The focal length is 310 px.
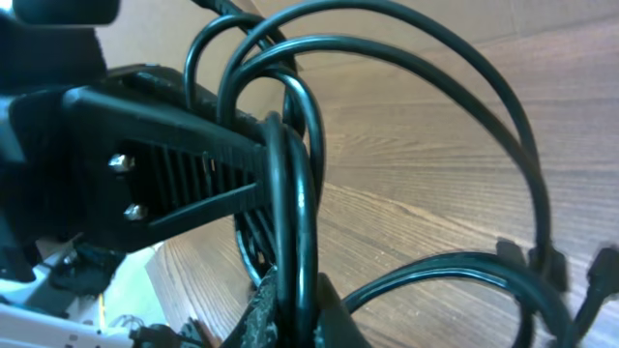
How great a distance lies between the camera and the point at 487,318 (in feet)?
1.076

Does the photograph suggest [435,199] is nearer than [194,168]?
No

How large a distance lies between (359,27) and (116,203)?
78.3cm

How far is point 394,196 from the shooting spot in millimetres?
505

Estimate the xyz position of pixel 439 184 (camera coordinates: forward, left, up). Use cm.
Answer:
(46.5, -19.7, -1.7)

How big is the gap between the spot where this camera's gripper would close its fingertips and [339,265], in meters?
0.413

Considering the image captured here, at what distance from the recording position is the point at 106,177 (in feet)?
0.364

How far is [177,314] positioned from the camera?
2.224 ft

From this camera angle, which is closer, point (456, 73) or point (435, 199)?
point (435, 199)

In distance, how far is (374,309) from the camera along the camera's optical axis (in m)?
0.411

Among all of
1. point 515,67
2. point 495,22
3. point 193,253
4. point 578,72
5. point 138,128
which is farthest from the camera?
point 193,253

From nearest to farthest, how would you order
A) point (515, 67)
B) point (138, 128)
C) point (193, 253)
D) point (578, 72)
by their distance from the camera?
point (138, 128), point (578, 72), point (515, 67), point (193, 253)

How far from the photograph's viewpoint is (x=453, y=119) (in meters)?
0.527

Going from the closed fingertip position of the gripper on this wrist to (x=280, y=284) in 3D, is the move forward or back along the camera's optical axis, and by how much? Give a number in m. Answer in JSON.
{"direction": "back", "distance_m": 0.022}

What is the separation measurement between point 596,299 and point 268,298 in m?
0.359

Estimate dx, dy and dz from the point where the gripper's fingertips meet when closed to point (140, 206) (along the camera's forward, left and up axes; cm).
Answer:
(2.5, 6.3, 2.2)

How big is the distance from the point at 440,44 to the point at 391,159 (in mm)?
306

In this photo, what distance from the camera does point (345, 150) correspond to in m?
0.659

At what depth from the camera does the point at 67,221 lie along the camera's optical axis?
0.382ft

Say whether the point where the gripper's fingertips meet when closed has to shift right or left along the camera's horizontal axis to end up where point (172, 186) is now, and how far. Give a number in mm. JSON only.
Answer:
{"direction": "left", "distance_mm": 52}

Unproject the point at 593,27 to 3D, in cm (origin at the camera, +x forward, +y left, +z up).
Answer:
(46.5, -42.6, 21.6)

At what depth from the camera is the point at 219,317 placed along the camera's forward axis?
591mm

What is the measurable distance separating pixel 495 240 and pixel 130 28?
0.989 m

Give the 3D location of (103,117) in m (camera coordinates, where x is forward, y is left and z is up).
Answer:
(0.102, 0.067, 0.018)

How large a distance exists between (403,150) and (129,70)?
48.9 cm

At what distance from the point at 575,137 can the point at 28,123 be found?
50.8 centimetres
